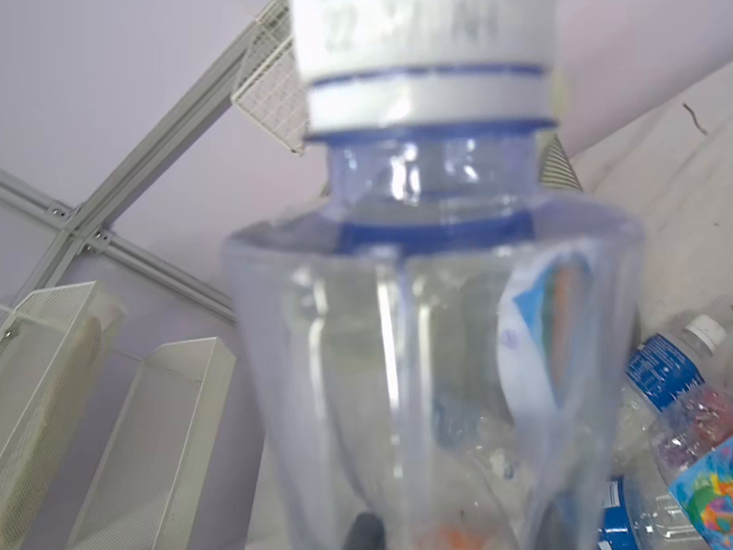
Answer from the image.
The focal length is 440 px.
how much further is the spot at pixel column 669, row 523 than the spot at pixel column 269, row 391 from the cam
I need it in cm. Answer in JSON. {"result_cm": 22.6}
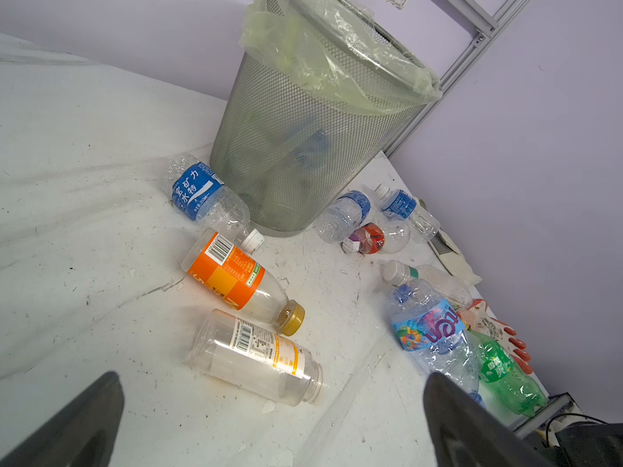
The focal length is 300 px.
how much further is the spot at pixel column 35, row 5 than the spot at pixel column 127, row 424 from the cam
I need it in cm. Answer in JSON. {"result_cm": 16.2}
